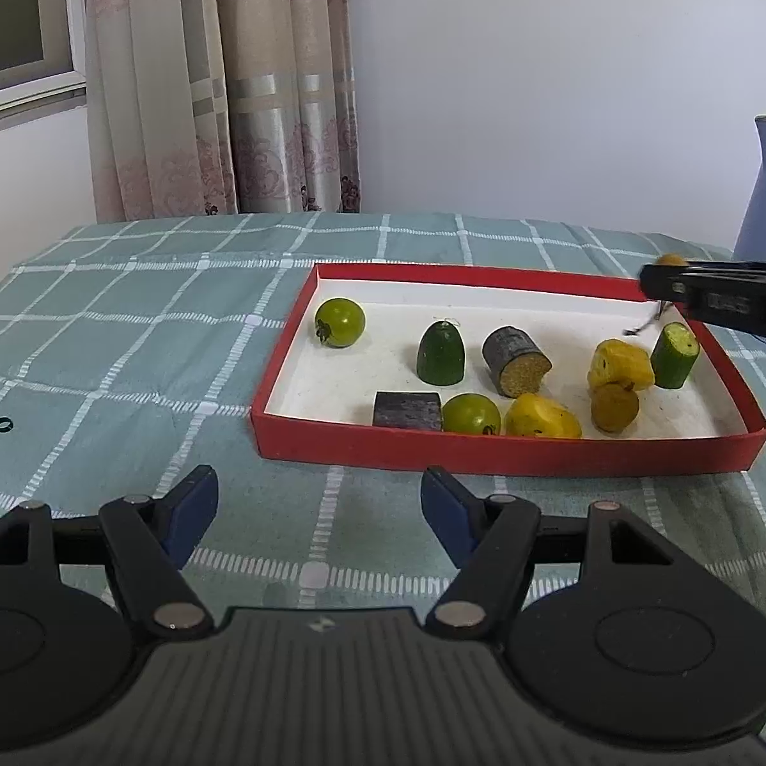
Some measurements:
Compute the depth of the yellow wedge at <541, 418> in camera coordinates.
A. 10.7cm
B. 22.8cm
B. 22.8cm
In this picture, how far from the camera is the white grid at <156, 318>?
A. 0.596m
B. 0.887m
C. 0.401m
C. 0.401m
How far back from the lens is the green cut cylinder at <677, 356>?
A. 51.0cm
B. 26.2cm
B. 26.2cm
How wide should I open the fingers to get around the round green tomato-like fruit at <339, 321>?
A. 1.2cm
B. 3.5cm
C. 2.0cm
B. 3.5cm
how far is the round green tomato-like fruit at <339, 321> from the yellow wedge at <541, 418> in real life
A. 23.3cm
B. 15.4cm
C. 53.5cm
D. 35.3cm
B. 15.4cm
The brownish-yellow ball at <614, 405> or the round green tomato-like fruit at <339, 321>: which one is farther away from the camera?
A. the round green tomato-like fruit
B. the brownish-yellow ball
A. the round green tomato-like fruit
